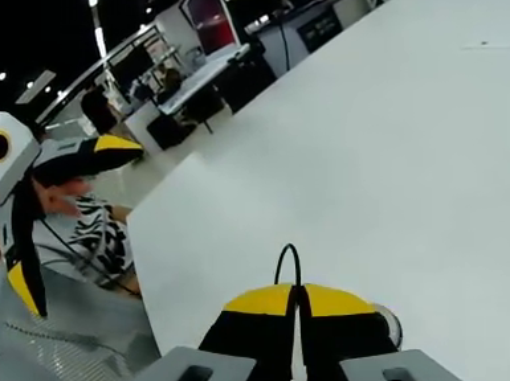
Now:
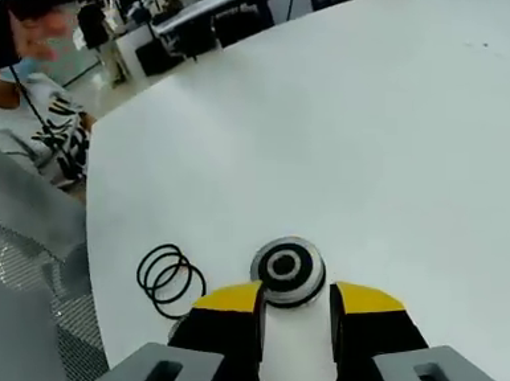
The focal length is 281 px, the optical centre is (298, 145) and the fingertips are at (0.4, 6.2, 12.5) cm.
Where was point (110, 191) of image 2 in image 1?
[161, 271]
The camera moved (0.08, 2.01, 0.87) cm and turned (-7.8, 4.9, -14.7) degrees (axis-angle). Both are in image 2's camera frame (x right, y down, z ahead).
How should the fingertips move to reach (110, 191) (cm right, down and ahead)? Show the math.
In image 1: (161, 271)
Lens distortion: too large to triangulate
Depth ~ 26.9 cm
Right of the camera ~ -21.8 cm
Down from the camera ~ 5.3 cm
From the fingertips = (right, down, depth) - fingertips = (-21.8, 5.3, 26.9) - (0.4, 6.2, 12.5) = (-22.2, -0.9, 14.4) cm
Would the fingertips close on that exact spot? no
